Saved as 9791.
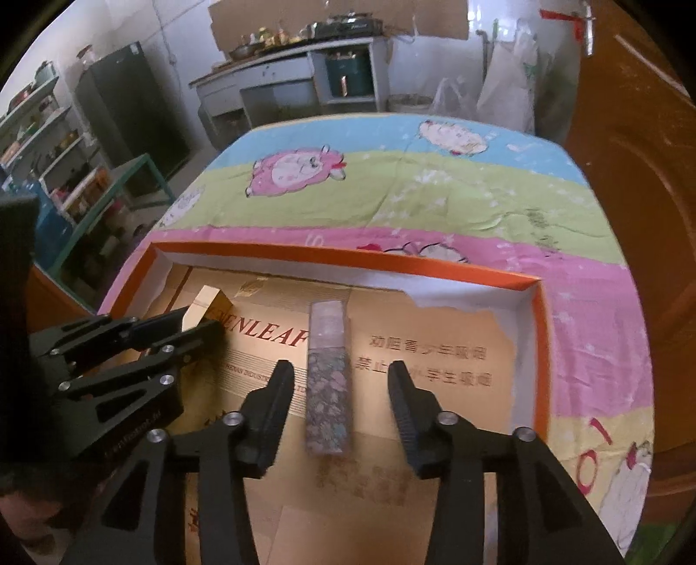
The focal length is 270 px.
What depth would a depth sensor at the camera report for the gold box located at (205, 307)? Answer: Roughly 161 millimetres.
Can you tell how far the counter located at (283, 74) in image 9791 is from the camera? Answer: Roughly 1058 millimetres.
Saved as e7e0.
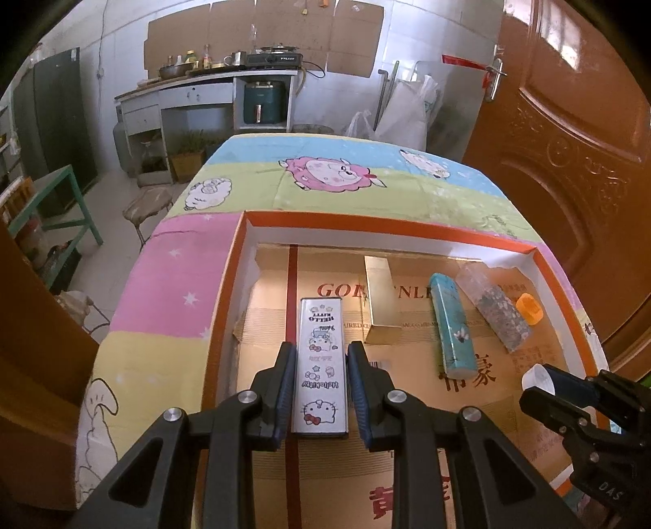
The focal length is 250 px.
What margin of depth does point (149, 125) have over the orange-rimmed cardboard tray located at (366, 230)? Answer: Roughly 881 millimetres.
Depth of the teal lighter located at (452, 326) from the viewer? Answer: Roughly 144 millimetres.
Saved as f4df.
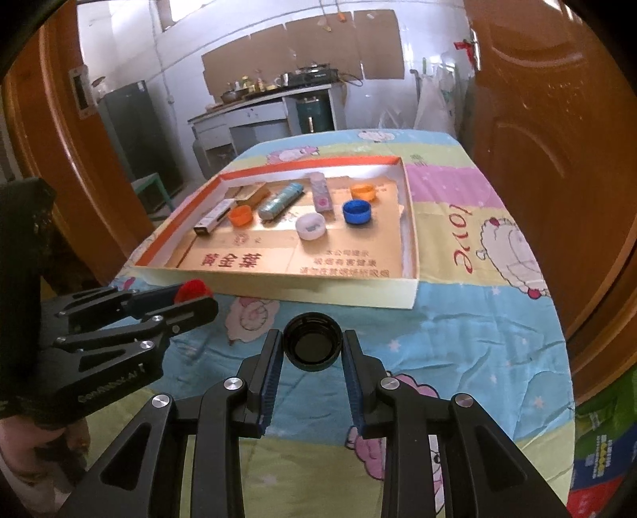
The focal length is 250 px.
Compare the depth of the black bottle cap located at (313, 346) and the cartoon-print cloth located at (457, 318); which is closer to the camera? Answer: The black bottle cap.
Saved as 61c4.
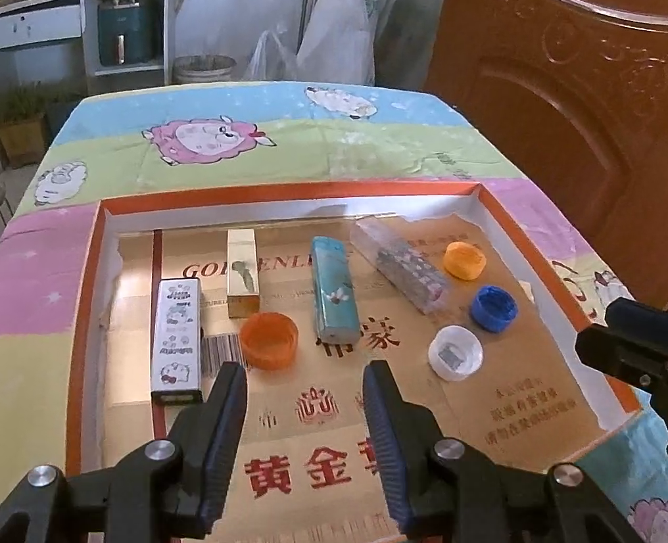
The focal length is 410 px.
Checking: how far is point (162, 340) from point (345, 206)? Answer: Roughly 169 millimetres.
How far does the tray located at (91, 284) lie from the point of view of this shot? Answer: Roughly 198 millimetres.
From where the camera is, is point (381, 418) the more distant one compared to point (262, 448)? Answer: No.
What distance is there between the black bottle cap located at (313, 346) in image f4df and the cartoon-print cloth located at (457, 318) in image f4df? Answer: Roughly 112 millimetres.
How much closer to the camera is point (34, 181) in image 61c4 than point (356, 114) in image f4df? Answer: 1388 millimetres.
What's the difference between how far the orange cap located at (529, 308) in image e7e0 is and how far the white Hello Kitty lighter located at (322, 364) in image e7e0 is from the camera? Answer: Roughly 50 millimetres.
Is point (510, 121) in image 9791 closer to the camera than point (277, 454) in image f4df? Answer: No.
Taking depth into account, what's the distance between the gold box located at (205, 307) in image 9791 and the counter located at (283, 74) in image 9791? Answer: Roughly 1533 millimetres.
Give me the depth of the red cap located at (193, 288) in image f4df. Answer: Roughly 165 millimetres.
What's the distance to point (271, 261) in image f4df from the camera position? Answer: Roughly 239 millimetres.
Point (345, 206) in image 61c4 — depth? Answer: Roughly 302 millimetres.
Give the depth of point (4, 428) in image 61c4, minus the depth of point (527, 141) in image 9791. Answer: -123 millimetres.
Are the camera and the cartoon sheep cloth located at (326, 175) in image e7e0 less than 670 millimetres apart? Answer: Yes.
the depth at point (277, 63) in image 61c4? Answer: Roughly 1127 millimetres.
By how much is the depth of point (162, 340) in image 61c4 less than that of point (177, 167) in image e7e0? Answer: 1168 millimetres.
